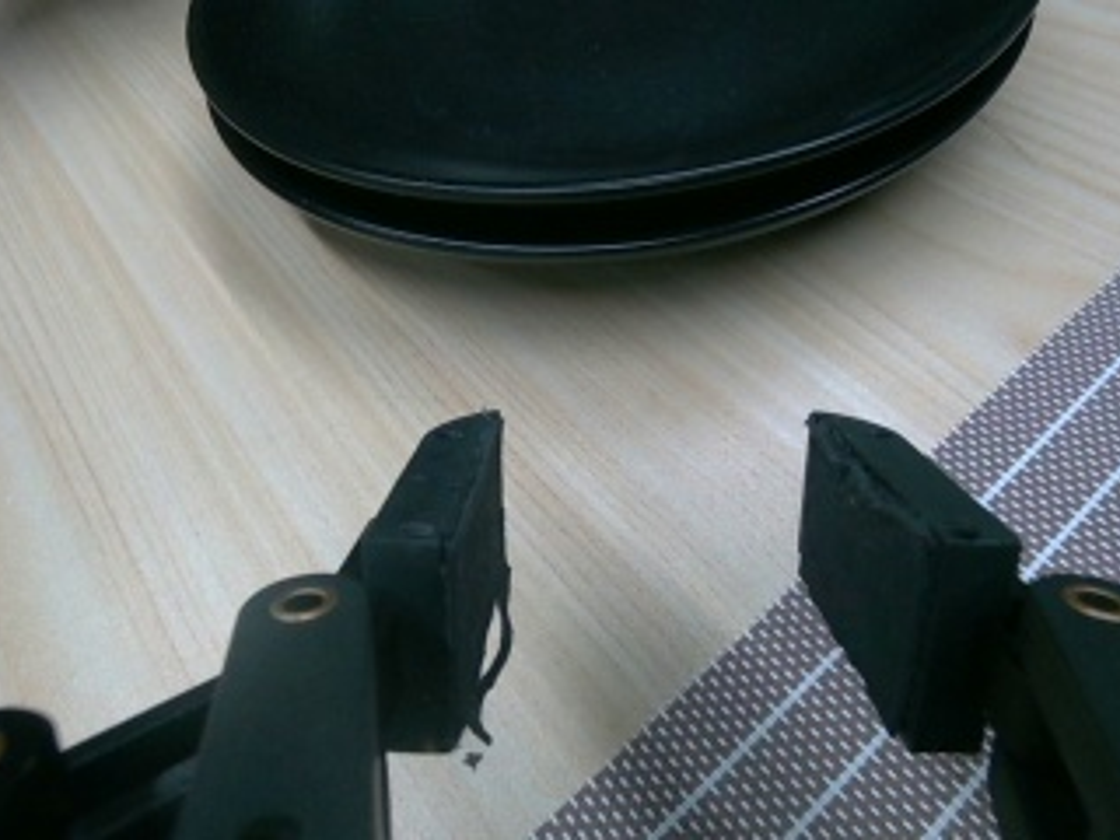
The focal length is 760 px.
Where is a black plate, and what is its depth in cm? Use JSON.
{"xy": [463, 99], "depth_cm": 18.8}
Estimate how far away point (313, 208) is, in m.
0.158
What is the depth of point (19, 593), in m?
0.144
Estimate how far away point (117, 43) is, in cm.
26.1
